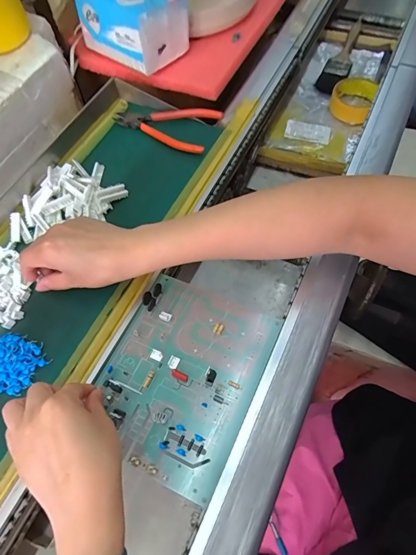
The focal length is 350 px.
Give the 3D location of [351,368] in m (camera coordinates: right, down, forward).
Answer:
(0.265, 0.169, 0.640)

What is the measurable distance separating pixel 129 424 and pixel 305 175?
472 millimetres

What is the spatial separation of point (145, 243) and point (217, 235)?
68 mm

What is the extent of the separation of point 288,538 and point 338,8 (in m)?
0.917

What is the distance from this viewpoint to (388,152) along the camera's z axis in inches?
18.29

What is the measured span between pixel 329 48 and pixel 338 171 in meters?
0.301

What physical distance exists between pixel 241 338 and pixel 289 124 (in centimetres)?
42.8

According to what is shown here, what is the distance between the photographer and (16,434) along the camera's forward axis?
0.838ft

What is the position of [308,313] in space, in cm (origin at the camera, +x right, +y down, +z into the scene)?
(10.1, 3.8, 35.2)

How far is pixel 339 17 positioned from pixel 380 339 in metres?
0.637

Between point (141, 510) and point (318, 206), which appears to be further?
point (141, 510)

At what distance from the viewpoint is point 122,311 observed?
0.369 meters

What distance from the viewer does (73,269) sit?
0.322 metres

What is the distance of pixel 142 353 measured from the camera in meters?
0.354

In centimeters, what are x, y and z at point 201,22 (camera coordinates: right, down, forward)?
(-1.0, -36.7, 53.5)

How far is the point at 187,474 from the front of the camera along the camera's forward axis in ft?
0.970

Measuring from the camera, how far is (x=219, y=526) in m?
0.267

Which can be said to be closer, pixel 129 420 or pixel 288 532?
pixel 129 420

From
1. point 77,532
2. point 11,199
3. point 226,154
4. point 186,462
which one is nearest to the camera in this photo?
point 77,532

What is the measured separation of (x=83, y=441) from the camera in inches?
9.37

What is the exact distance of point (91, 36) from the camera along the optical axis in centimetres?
52.7

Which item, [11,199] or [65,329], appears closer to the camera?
[65,329]

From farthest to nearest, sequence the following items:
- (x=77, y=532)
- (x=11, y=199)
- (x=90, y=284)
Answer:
(x=11, y=199) > (x=90, y=284) > (x=77, y=532)
